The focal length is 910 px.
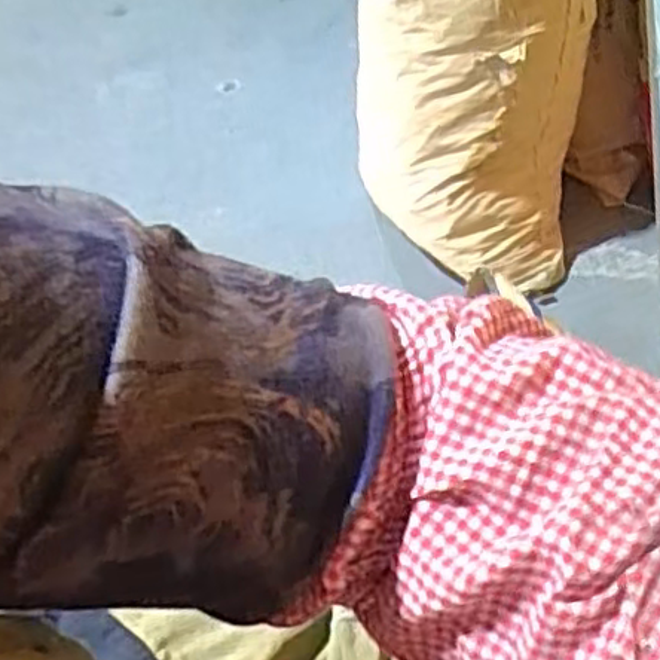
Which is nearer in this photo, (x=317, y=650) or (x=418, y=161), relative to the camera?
(x=317, y=650)

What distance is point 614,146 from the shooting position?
1.50 metres

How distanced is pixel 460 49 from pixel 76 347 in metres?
1.03

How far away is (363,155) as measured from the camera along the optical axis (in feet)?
4.41

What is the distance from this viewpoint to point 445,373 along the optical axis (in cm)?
27.1

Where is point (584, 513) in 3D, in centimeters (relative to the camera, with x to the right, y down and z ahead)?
(6.9, 5.0, 23.9)

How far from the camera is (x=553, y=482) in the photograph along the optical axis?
25.3 cm

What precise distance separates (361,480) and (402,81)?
1.03 m

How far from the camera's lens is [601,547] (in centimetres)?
23.5

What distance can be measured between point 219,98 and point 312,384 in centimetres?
174.8

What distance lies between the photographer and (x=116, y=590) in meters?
0.26

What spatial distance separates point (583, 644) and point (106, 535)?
0.418ft

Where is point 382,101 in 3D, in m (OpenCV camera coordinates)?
(0.075, -0.314, 1.253)

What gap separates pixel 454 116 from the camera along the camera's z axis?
4.022 feet

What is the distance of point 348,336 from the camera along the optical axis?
0.890ft

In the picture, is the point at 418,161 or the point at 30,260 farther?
the point at 418,161

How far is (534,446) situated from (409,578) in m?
0.05

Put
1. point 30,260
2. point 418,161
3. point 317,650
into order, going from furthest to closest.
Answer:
point 418,161 > point 317,650 > point 30,260

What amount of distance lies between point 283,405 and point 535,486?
74 millimetres

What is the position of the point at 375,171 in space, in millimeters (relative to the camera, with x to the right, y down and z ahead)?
(70, -235, 1354)

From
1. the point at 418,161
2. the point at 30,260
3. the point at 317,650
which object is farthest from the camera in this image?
the point at 418,161

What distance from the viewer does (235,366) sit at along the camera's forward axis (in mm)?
245
